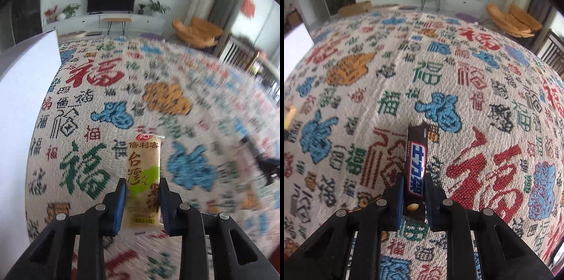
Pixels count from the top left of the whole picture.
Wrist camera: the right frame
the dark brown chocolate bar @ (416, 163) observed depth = 11 cm.
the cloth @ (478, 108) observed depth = 17 cm.
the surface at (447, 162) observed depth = 14 cm.
